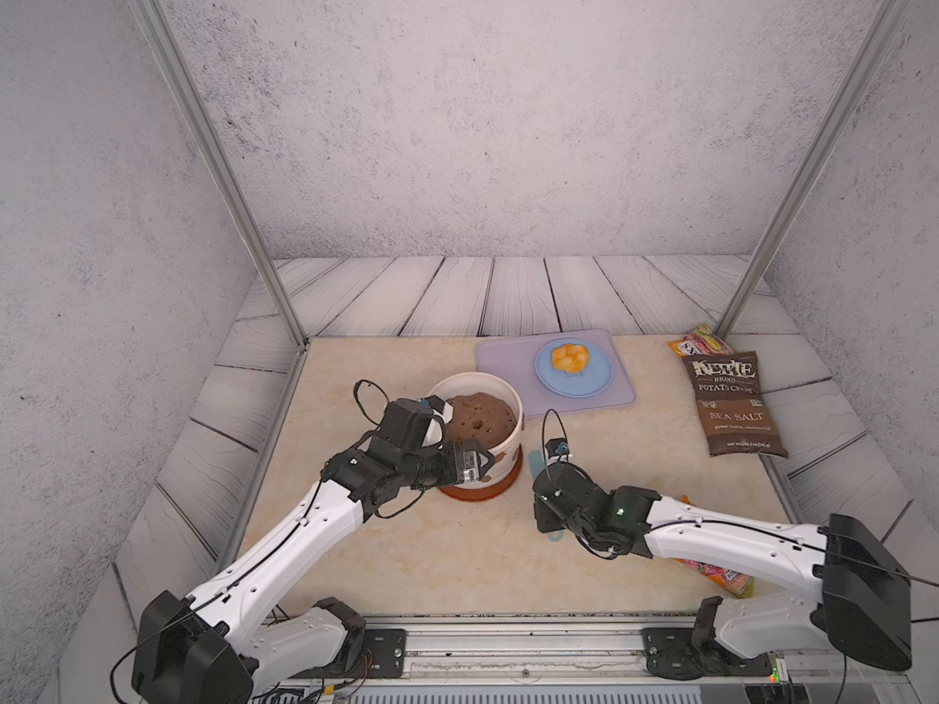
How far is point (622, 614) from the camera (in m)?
0.81
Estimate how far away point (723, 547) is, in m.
0.49
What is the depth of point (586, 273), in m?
1.11
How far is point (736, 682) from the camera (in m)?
0.72
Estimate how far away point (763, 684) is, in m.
0.72
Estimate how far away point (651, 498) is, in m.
0.57
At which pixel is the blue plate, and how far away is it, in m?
(568, 367), 1.132 m
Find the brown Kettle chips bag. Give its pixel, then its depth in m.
(735, 420), 1.028 m
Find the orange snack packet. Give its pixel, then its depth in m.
(701, 342), 1.173 m
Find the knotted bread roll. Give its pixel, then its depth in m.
(569, 357), 1.138 m
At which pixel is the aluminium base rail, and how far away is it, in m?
(460, 650), 0.760 m
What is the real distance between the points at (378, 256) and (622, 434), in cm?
72.1
